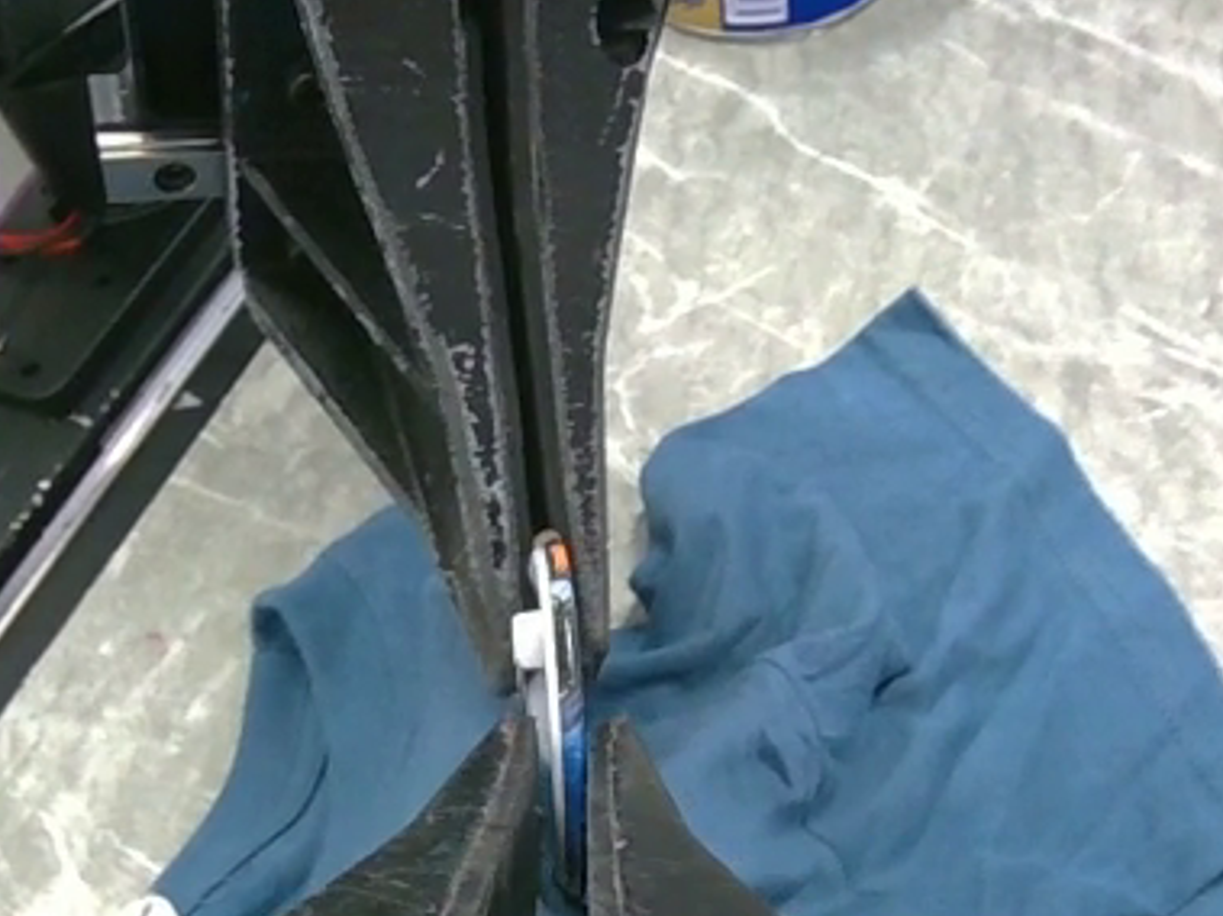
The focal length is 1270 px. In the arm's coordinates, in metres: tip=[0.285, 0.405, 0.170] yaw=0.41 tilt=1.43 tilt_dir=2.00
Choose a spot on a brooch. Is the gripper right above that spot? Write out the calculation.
Brooch: pixel (556, 659)
Where the gripper would land: (564, 753)
Error right in the image ≈ 0.000 m
Error up in the image ≈ 0.012 m
Image right, in the arm's axes = (cos(yaw), sin(yaw)) = (cos(0.41), sin(0.41)) = (0.917, 0.399)
Image up, in the arm's axes = (-sin(yaw), cos(yaw)) = (-0.399, 0.917)
Move = error right · image right + error up · image up = 0.000 · (0.917, 0.399) + 0.012 · (-0.399, 0.917) = (-0.005, 0.011) m
New position = tip + move = (0.285, 0.405) + (-0.005, 0.011) = (0.280, 0.416) m
Distance to move = √((-0.005)² + 0.011²) = 0.012 m
Lined up (within 0.02 m)? 0.012 < 0.02, so yes
